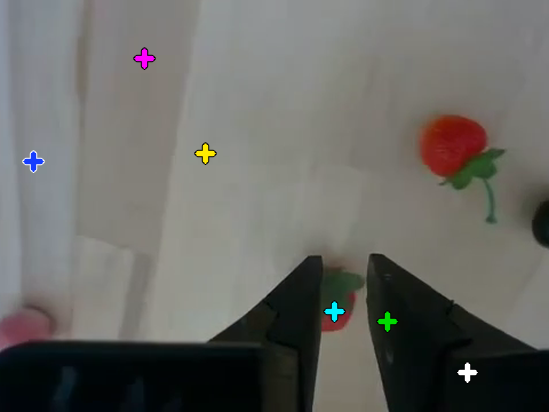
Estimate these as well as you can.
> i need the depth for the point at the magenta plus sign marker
Around 169 mm.
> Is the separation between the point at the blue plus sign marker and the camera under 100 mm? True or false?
False.
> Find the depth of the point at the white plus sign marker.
44 mm.
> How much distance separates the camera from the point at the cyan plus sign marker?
Close to 178 mm.
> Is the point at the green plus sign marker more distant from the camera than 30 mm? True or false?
True.
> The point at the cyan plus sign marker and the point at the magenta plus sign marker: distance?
Close to 146 mm.
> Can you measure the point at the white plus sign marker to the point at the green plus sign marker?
Roughly 30 mm in a straight line.
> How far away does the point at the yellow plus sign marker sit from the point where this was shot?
Estimated at 179 mm.
